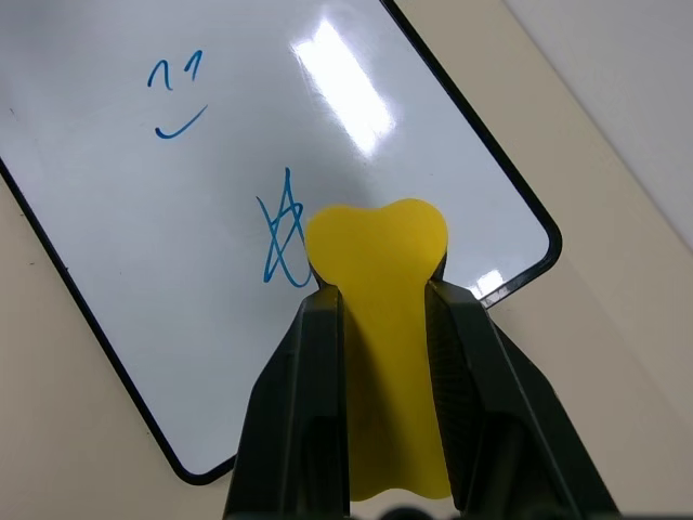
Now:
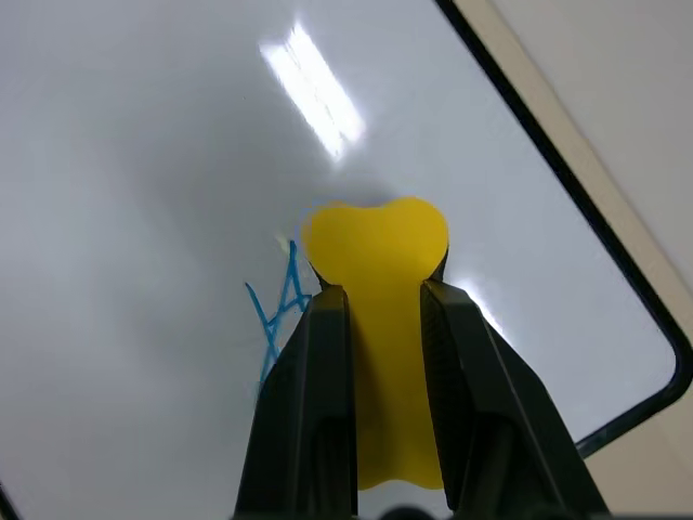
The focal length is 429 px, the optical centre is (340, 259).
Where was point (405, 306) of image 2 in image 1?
moved
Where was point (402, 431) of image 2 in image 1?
moved
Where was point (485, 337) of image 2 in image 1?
on the gripper
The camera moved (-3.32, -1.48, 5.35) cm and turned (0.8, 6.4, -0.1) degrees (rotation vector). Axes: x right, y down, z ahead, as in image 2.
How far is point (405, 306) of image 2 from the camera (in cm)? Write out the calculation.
Match in image 1: it moved, so can't triangulate
Estimated depth ≈ 9.4 cm
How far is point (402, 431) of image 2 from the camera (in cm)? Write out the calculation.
Match in image 1: it moved, so can't triangulate
Estimated depth ≈ 9.0 cm
